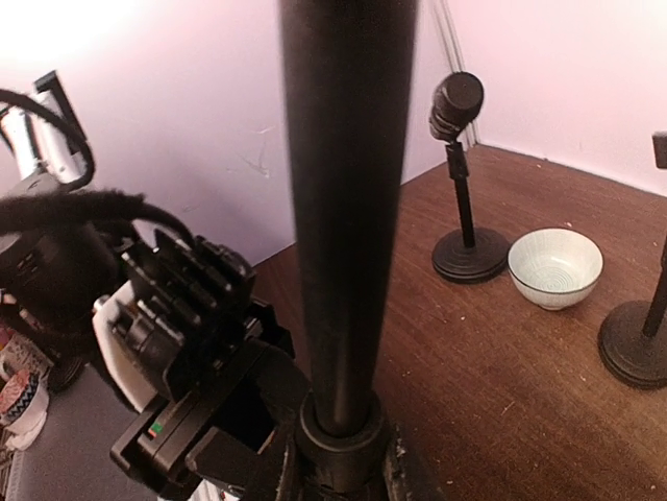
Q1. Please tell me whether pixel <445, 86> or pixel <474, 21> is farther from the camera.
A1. Pixel <474, 21>

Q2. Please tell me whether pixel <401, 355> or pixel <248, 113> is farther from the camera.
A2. Pixel <248, 113>

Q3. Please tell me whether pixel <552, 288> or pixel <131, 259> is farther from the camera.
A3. Pixel <552, 288>

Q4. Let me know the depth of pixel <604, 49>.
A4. 40.7 cm

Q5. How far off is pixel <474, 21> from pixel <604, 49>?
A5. 30.9 cm

